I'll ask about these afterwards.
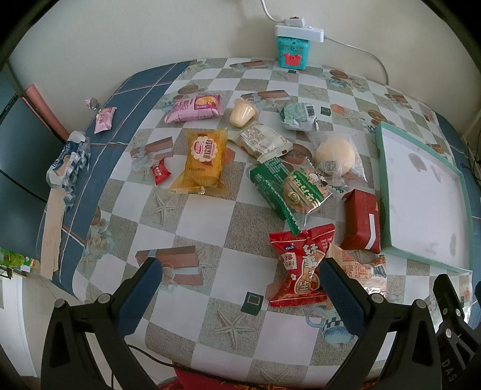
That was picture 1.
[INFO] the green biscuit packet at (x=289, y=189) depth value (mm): 182
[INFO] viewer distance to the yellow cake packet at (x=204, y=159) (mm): 218
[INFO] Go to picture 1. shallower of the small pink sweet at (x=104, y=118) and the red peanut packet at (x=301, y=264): red peanut packet
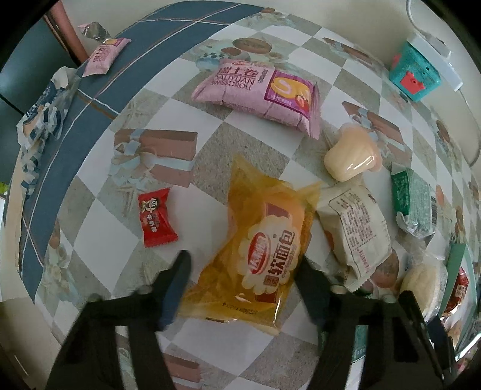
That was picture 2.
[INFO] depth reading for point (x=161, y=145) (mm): 143
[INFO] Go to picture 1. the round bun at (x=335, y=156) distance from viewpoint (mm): 201
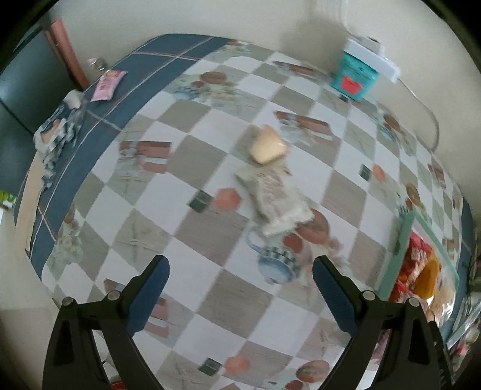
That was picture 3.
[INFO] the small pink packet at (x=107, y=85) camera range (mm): 236
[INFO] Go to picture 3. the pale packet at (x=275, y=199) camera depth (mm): 194
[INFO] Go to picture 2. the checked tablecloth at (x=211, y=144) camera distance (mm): 143
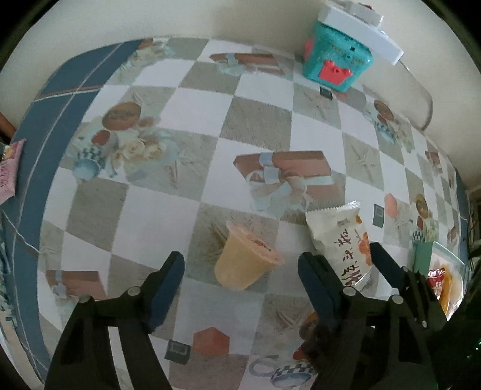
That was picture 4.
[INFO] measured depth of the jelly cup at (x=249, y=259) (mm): 105
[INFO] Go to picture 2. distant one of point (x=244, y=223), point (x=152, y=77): point (x=152, y=77)
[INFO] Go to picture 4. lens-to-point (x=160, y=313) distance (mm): 68
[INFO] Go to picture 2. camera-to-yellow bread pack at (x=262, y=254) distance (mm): 88
